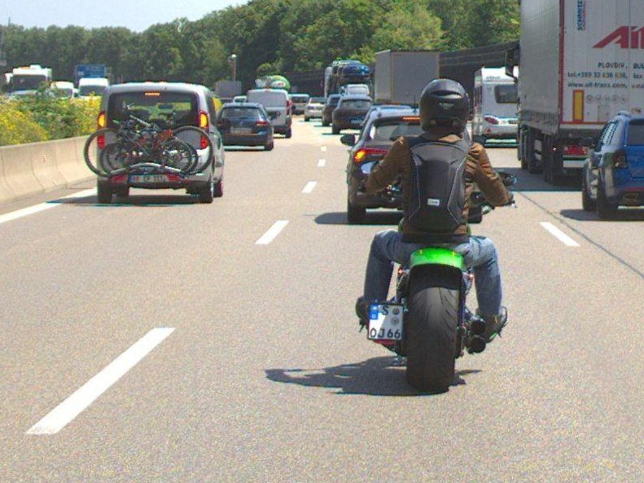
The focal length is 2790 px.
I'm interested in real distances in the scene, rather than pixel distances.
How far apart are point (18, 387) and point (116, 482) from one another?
12.3ft

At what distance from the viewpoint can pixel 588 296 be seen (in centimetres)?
2233

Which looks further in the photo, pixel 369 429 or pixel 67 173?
pixel 67 173

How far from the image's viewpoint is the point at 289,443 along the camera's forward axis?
12.6 metres

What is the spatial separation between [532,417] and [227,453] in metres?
2.16

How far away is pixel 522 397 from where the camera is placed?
1456 cm

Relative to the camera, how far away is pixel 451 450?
12.3 meters

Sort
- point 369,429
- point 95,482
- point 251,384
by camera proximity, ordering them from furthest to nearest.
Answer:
point 251,384 > point 369,429 > point 95,482

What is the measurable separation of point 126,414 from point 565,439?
7.60 feet

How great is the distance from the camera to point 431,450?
12321mm

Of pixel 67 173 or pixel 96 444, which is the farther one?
pixel 67 173

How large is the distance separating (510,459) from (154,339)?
6.35m

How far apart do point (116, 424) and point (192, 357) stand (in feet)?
11.3

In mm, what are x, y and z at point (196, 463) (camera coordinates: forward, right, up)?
(11939, -531, -933)

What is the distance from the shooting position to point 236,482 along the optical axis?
11.3 m

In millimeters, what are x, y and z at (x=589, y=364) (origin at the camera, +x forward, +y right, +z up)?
(16482, 1585, -722)

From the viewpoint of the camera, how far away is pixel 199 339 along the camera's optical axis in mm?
18160

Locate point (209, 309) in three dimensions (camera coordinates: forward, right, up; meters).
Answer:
(20.54, -0.82, -0.50)

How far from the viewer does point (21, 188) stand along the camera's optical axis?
4101 cm

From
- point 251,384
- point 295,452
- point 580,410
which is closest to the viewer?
point 295,452

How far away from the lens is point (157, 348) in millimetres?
17473

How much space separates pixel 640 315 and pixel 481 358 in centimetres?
631
